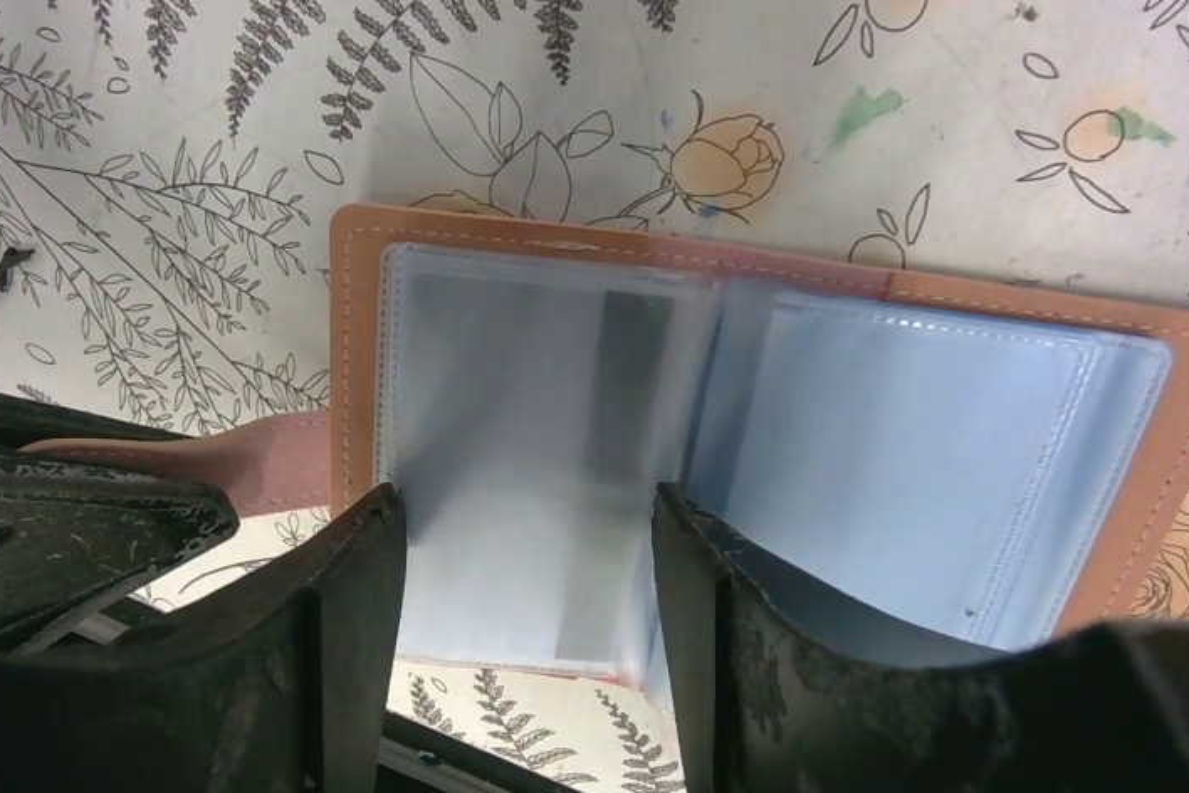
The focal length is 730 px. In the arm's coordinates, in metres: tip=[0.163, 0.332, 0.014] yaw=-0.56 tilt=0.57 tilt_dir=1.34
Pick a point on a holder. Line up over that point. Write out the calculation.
Holder: pixel (924, 437)
Spot straight below the gripper: (530, 500)
Gap right in the image ≈ 0.072 m
Gap up in the image ≈ 0.018 m
Image right, in the arm's axes = (cos(yaw), sin(yaw)) = (cos(-0.56), sin(-0.56)) = (0.847, -0.531)
Image up, in the arm's axes = (-sin(yaw), cos(yaw)) = (0.531, 0.847)
Move = gap right × image right + gap up × image up = 0.072 × (0.847, -0.531) + 0.018 × (0.531, 0.847) = (0.071, -0.023) m
New position = tip + move = (0.163, 0.332) + (0.071, -0.023) = (0.234, 0.309) m
Length of the move = √(0.071² + (-0.023)²) = 0.075 m
Lined up to begin with (within 0.02 m)? 0.075 ≥ 0.02, so no
